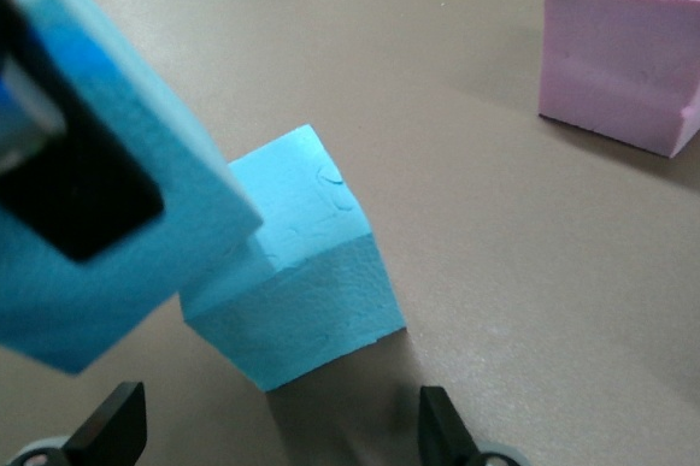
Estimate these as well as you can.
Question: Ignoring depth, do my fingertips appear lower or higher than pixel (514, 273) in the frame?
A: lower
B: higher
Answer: A: lower

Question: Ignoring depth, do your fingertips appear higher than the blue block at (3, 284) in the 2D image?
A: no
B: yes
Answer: A: no

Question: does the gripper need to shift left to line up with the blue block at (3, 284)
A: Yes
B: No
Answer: A: Yes

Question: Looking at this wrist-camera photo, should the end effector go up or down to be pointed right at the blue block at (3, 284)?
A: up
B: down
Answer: A: up

